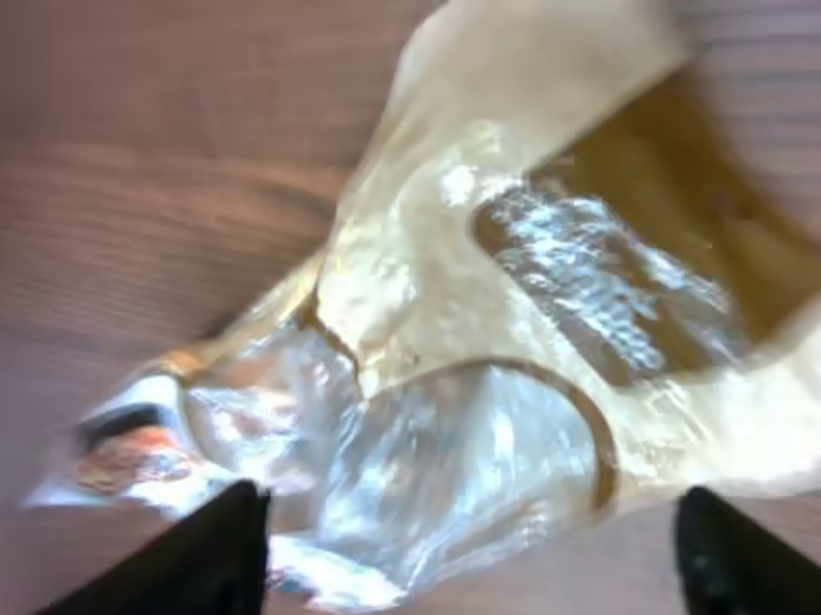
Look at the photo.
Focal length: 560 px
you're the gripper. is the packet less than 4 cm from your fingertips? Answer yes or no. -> No.
